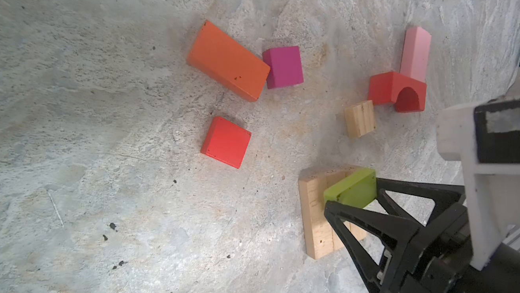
Operator: From the camera's view, which side of the red arch faces away from the red cube at <225, 140>, left or right, so a sideways reach there won't hit the red cube at <225, 140>?
Robot: right
Operator: Is the pink brick at <415, 51>'s pixel column index in the image lower than the red cube at <225, 140>'s?
Robot: no
Operator: If the red arch and the magenta cube at <282, 66> swapped places, would the red arch end up farther right in the picture?
Robot: no
Operator: With x increasing to the right across the image, is the x-coordinate of the orange brick at <227, 60> less than that of the small tan block at <359, 118>?
Robot: yes
Operator: Advising a photographer using on-camera flash on two matching objects: which risks being underexposed, the pink brick at <415, 51> or the orange brick at <227, 60>?
Robot: the pink brick
